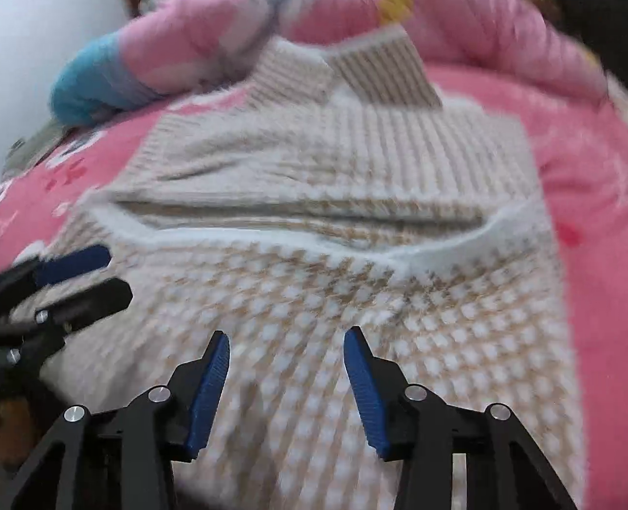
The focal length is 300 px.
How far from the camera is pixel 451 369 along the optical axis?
11.4 centimetres

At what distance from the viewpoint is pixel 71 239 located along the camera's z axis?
22.0cm

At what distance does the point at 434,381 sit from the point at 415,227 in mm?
79

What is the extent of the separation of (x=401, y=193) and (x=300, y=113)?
0.138 meters

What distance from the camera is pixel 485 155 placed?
186 mm

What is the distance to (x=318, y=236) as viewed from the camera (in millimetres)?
165

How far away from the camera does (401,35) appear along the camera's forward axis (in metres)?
0.231

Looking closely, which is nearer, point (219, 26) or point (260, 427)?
point (260, 427)

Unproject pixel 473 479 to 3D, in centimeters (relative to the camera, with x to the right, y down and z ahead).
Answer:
(4.4, 5.7, 5.4)

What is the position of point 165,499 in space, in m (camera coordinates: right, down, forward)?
(-0.027, 0.047, 0.038)

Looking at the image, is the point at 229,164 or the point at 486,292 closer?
the point at 486,292

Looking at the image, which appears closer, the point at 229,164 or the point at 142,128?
the point at 229,164

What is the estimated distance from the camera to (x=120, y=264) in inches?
7.32

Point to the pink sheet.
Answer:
(603, 235)

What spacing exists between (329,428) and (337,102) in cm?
25.3

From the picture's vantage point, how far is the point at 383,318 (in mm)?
136

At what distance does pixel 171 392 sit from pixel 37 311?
8.8 cm

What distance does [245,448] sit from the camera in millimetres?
106
